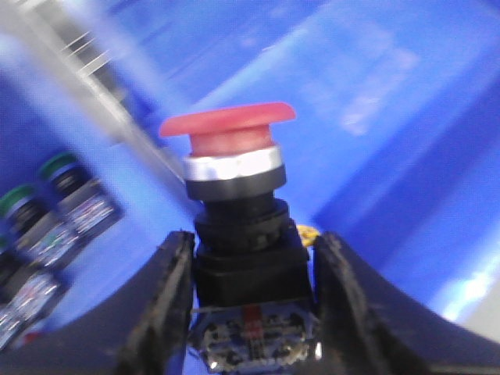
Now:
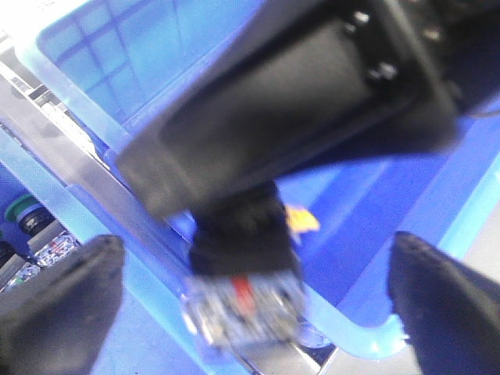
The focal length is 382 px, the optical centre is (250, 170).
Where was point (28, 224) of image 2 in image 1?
[61, 184]
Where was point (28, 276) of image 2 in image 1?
[59, 236]
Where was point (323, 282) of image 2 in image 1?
hidden
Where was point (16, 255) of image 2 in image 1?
[48, 214]
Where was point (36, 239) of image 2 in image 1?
[68, 200]
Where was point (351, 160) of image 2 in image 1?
moved
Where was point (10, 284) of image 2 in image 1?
[41, 243]
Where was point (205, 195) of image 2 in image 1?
moved
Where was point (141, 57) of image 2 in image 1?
[181, 19]
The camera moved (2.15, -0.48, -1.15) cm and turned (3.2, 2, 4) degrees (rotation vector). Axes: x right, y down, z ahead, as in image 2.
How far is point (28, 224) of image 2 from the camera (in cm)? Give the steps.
Same point in image 1: (61, 184)
Lens distortion: small
With the camera's turn undone = (61, 184) rotated by (-3.2, -2, -4) degrees = (45, 220)
Disparity in x = 45 − 28 = 17 px
Pixels from centre = 45 − 250 = -205 px
Depth = (focal length × move right − pixels from centre × move ahead) / disparity = (382 × 2.15 − (-205) × (-1.15)) / 17 = (821.3 − 235.75) / 17 = 585.55 / 17 = 34.4 cm
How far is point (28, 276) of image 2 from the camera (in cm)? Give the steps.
Same point in image 1: (59, 236)
Lens distortion: small
With the camera's turn undone = (59, 236) rotated by (-3.2, -2, -4) degrees = (46, 274)
Disparity in x = 46 − 28 = 18 px
Pixels from centre = 46 − 250 = -204 px
Depth = (focal length × move right − pixels from centre × move ahead) / disparity = (382 × 2.15 − (-204) × (-1.15)) / 18 = (821.3 − 234.6) / 18 = 586.7 / 18 = 32.6 cm
